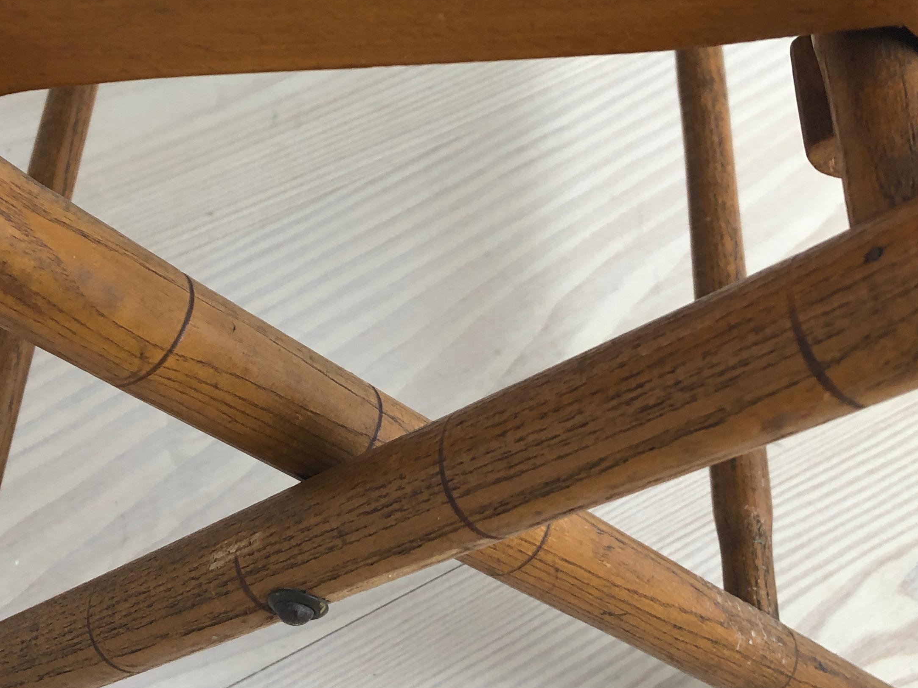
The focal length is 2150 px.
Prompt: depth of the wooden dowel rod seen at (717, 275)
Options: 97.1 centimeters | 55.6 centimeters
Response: 97.1 centimeters

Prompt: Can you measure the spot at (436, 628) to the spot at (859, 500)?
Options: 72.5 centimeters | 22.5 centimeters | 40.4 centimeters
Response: 22.5 centimeters

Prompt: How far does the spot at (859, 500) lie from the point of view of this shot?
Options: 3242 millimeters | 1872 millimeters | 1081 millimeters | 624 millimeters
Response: 1081 millimeters

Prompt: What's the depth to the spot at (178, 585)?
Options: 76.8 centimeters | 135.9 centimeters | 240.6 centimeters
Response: 76.8 centimeters

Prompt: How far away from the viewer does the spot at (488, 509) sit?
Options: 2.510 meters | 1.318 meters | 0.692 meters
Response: 0.692 meters

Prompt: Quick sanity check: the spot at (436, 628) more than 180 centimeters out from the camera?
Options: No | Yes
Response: No

